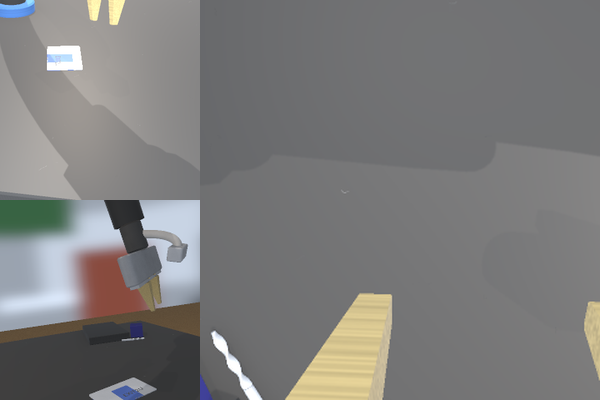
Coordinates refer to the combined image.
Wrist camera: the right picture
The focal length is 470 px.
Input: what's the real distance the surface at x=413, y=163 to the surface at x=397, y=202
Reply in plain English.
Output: approx 19 millimetres
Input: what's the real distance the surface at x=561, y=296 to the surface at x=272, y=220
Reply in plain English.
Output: approx 133 millimetres
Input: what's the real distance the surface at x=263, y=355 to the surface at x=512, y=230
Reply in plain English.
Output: approx 143 millimetres
